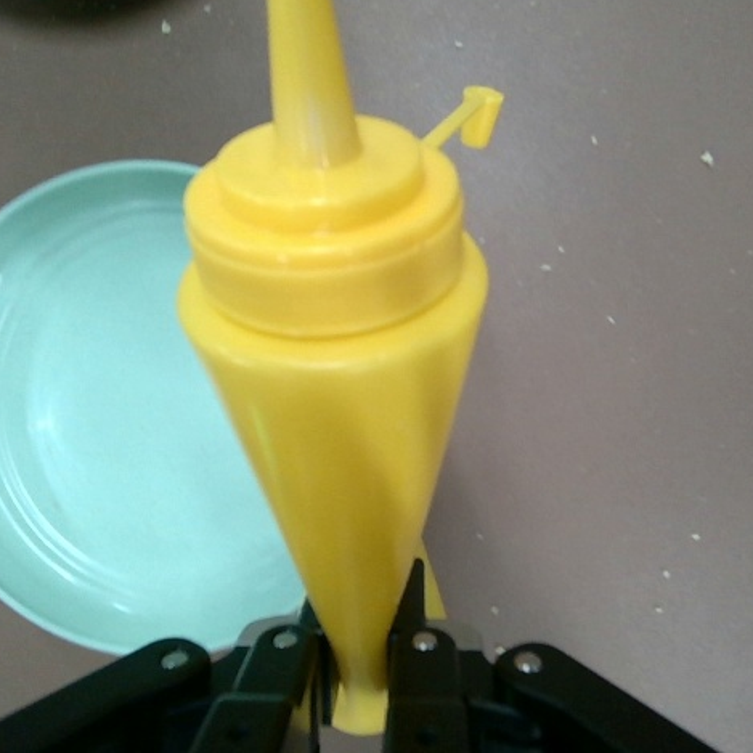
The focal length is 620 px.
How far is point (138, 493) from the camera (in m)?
0.270
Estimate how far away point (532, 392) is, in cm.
26.2
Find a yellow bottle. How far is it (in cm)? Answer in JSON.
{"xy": [334, 288], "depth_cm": 7.8}
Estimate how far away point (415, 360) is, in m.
0.085
